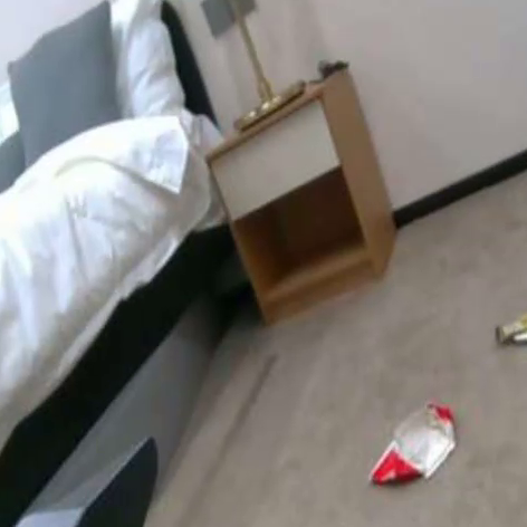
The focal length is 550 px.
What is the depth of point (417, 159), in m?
1.758
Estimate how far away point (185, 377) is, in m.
1.502
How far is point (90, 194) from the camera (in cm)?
123.1
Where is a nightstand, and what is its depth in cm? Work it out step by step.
Pixel: (309, 260)
Endpoints: (230, 222), (380, 172)
Size in pixels = sqrt((380 - 230)^2 + (222 - 172)^2) = 158 px
Physical size: about 47.7 cm
Depth = focal length * physical size / size in pixels = 550 * 47.7 / 158 = 166.0 cm
